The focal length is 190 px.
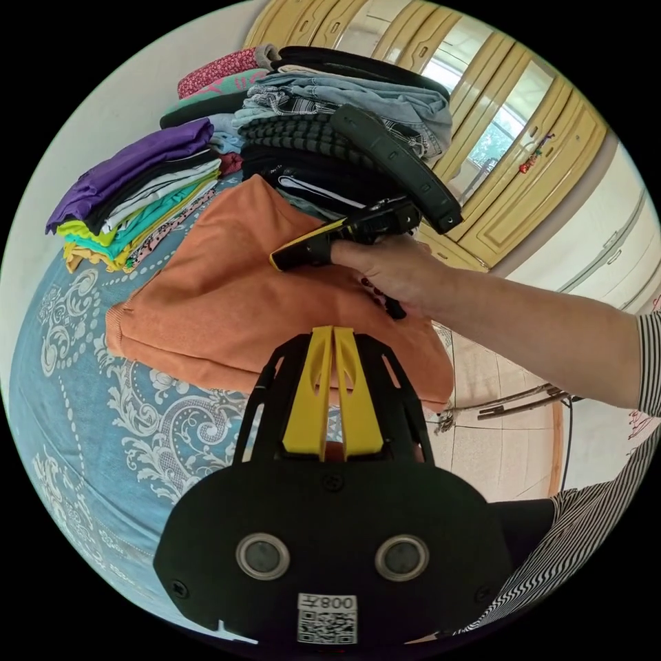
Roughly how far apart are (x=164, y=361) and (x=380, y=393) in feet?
0.92

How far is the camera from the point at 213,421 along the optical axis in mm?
241

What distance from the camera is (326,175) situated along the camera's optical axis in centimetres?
35.2

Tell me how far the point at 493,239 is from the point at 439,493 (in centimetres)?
163.5

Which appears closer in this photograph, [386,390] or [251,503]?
[251,503]

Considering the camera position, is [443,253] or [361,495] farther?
[443,253]

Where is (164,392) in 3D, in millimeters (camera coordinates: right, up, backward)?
(-265, -87, -229)

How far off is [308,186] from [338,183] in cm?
8.8

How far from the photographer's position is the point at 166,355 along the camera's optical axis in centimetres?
20.2

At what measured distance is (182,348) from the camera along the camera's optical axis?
20.4 centimetres

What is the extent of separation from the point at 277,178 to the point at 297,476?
0.59 meters

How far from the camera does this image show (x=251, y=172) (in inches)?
15.22

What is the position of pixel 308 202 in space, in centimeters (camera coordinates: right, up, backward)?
(-6.9, 36.3, -44.7)

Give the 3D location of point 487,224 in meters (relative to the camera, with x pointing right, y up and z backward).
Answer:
(1.045, 0.762, -0.932)

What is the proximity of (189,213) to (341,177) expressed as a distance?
0.37 metres

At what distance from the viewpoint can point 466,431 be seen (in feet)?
3.68

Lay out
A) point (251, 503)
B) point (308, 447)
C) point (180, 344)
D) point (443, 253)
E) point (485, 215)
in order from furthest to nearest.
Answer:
point (443, 253)
point (485, 215)
point (180, 344)
point (308, 447)
point (251, 503)

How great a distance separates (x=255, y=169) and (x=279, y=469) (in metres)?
0.63

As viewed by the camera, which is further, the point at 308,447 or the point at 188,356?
the point at 188,356

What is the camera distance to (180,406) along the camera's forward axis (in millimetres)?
231

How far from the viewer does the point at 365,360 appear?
0.10 metres

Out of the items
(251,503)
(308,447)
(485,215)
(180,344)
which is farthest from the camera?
(485,215)

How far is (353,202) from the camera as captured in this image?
393mm
